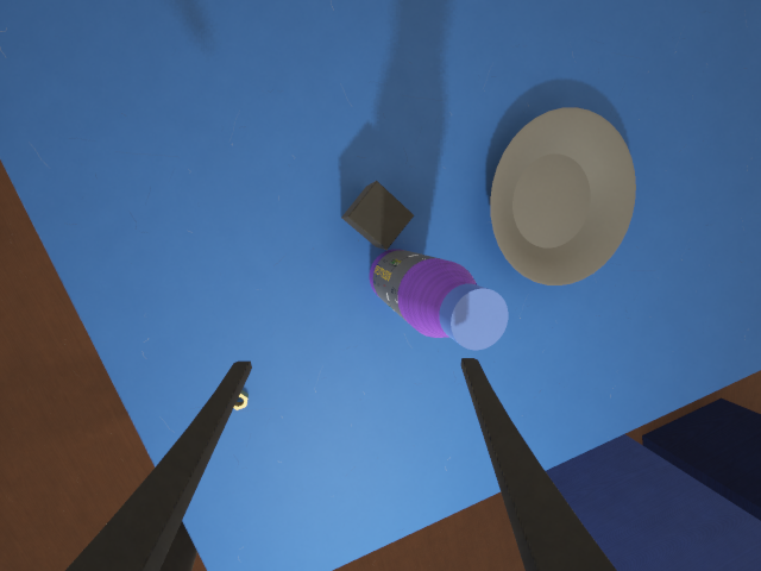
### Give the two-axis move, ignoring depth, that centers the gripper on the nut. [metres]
left 0.100 meters, down 0.113 meters

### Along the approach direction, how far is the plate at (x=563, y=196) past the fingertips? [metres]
0.200 meters

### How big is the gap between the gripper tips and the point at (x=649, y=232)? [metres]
0.370 meters

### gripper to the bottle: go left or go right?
right

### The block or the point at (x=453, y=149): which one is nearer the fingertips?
the block

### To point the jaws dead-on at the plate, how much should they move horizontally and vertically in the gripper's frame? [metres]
right 0.185 meters, up 0.024 meters

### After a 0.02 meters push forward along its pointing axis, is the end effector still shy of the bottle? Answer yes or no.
yes

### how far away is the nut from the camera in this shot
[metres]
0.268 meters

